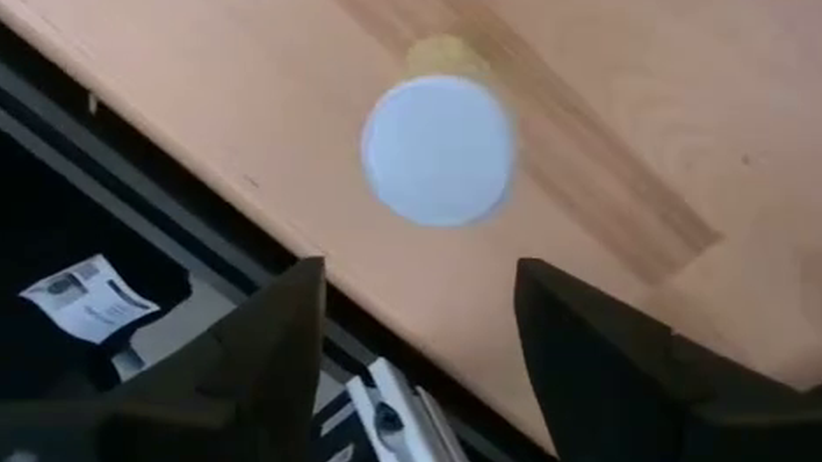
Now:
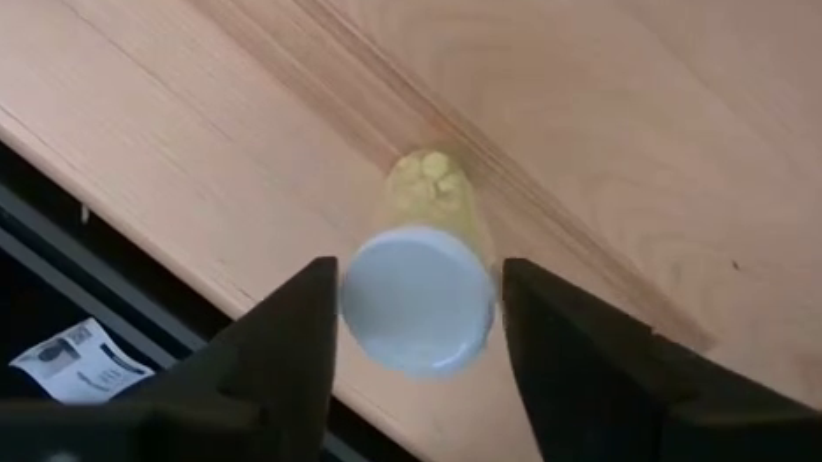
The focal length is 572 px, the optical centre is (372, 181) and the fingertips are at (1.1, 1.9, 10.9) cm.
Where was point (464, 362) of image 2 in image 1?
[480, 225]
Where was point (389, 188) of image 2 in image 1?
[404, 71]
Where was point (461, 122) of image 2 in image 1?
[478, 5]
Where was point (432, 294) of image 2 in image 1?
[456, 137]
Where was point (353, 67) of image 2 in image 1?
out of view
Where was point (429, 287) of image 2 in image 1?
[452, 130]
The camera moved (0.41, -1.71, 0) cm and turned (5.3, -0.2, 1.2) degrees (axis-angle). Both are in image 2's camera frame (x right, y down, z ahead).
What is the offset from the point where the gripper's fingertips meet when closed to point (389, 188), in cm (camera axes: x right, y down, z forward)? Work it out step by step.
In image 1: (404, 71)
Lens distortion: small
Corrected for the turn = (404, 71) rotated by (-5.3, 0.2, -1.2) degrees = (404, 124)
Shift in y = 124 - 188 = -64 px
Pixels from centre = 124 - 181 = -57 px
Depth = (focal length · move down - pixels from centre · move ahead) / shift = (572 · (-1.71) - (-57) · 0) / (-64) = (-978.12 - 0) / (-64) = -978.12 / (-64) = 15.3 cm
Right of the camera = (x - centre x) · depth / focal length = (389 - 372) · 15.3 / 572 = 0.5 cm
Down from the camera = (y - centre y) · depth / focal length = (188 - 181) · 15.3 / 572 = 0.2 cm
From the fingertips = (right, down, depth) - fingertips = (0.5, 0.2, 15.3) - (1.1, 1.9, 10.9) = (-0.6, -1.7, 4.4) cm
Between the fingers? no
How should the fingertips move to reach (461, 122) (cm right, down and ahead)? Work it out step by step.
In image 1: (478, 5)
Lens distortion: small
Corrected for the turn = (478, 5) rotated by (-5.3, 0.2, -1.2) degrees = (474, 59)
Shift in y = 59 - 122 = -63 px
Pixels from centre = 59 - 181 = -122 px
Depth = (focal length · move down - pixels from centre · move ahead) / shift = (572 · (-1.71) - (-122) · 0) / (-63) = (-978.12 - 0) / (-63) = -978.12 / (-63) = 15.5 cm
Right of the camera = (x - centre x) · depth / focal length = (461 - 372) · 15.5 / 572 = 2.4 cm
Down from the camera = (y - centre y) · depth / focal length = (122 - 181) · 15.5 / 572 = -1.6 cm
From the fingertips = (right, down, depth) - fingertips = (2.4, -1.6, 15.5) - (1.1, 1.9, 10.9) = (1.3, -3.5, 4.6) cm
Between the fingers? no
